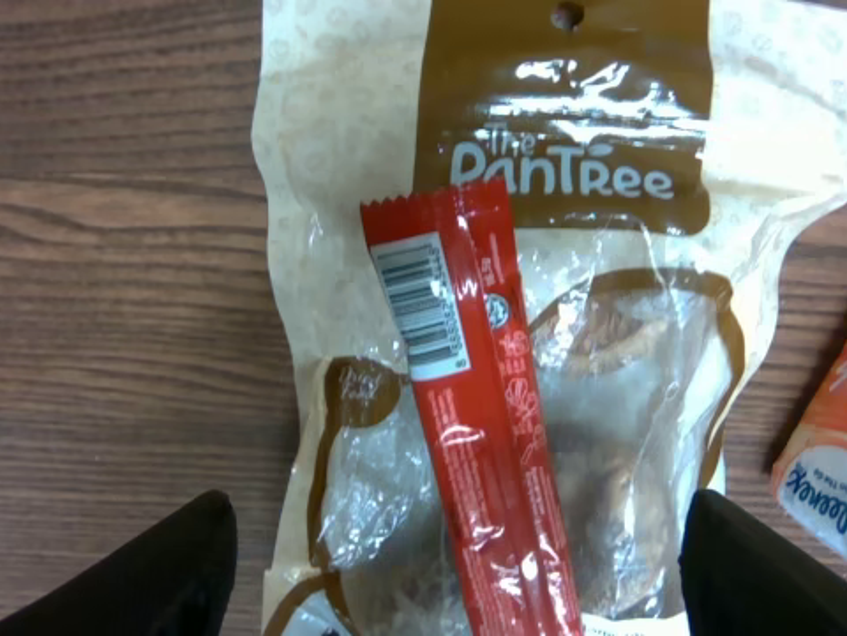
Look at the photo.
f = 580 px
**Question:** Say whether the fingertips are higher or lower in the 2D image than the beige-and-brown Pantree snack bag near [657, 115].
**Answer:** In the 2D image, the fingertips appear lower than the beige-and-brown Pantree snack bag near [657, 115].

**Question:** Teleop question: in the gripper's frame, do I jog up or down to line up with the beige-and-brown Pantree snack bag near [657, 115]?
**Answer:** The gripper should go up.

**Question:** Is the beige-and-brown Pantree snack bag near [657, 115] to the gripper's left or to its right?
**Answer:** My answer: right.

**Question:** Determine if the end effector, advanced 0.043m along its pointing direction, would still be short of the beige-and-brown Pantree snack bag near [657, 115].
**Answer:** Yes.

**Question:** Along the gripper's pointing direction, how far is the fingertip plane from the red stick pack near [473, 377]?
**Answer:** 0.044m in the pointing direction.

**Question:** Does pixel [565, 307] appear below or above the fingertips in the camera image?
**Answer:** In the camera image, pixel [565, 307] is above the fingertips.

